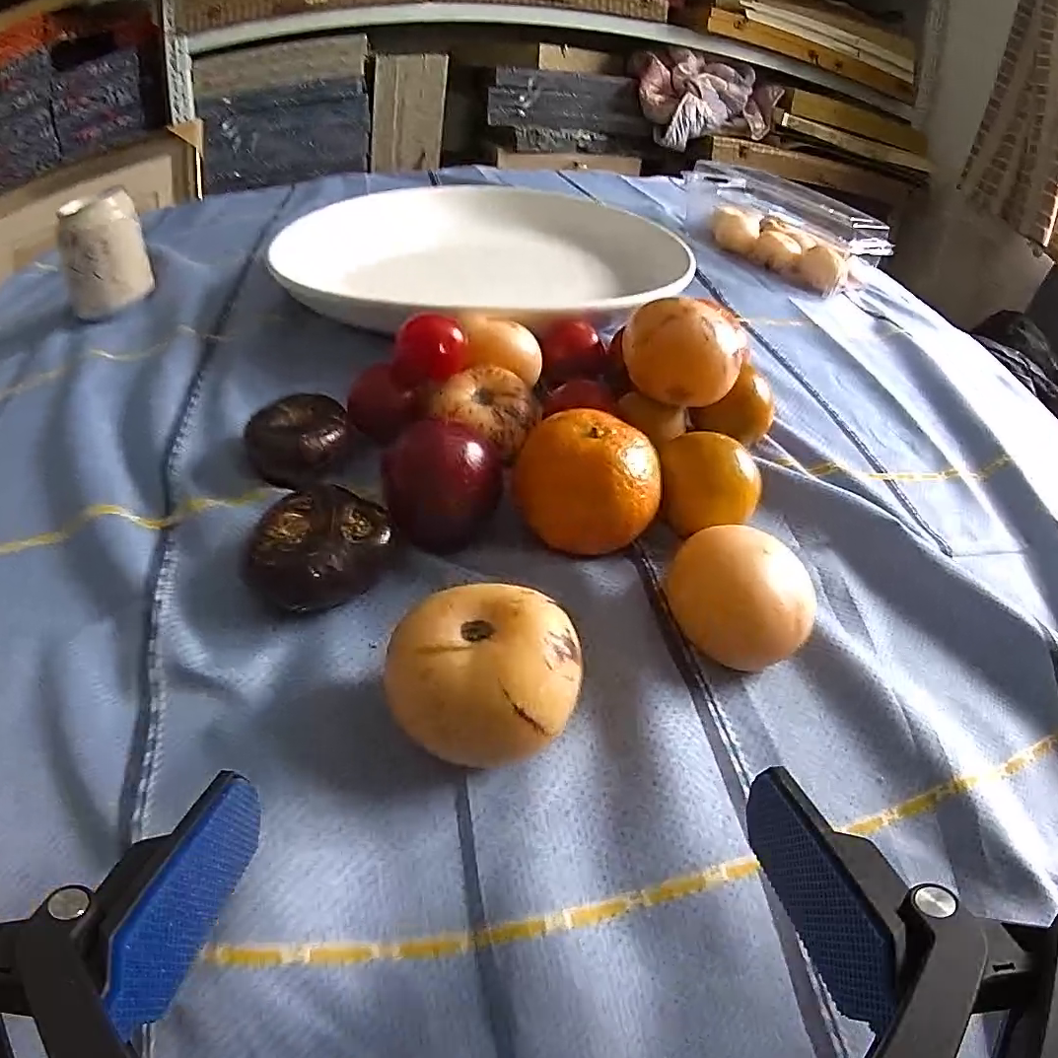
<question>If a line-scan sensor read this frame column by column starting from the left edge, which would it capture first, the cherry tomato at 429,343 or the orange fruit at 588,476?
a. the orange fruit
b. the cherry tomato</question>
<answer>b.</answer>
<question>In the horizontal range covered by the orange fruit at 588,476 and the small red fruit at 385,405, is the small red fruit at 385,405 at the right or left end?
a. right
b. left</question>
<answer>b.</answer>
